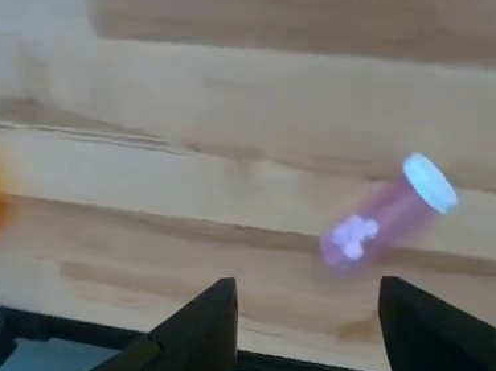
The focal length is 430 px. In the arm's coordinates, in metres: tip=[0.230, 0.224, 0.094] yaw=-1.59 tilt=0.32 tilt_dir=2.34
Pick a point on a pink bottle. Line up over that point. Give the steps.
Pink bottle: pixel (388, 213)
Spot straight below the gripper: (350, 136)
Error right in the image ≈ 0.022 m
Error up in the image ≈ -0.038 m
Image right, in the arm's axes = (cos(yaw), sin(yaw)) = (cos(-1.59), sin(-1.59)) = (-0.019, -1.000)
Image up, in the arm's axes = (-sin(yaw), cos(yaw)) = (1.000, -0.019)
Move = error right × image right + error up × image up = 0.022 × (-0.019, -1.000) + (-0.038) × (1.000, -0.019) = (-0.038, -0.021) m
Target = tip + move = (0.230, 0.224) + (-0.038, -0.021) = (0.192, 0.203) m
Distance to move = √((-0.038)² + (-0.021)²) = 0.043 m
Lined up before the move (within 0.02 m)? 0.043 ≥ 0.02, so no
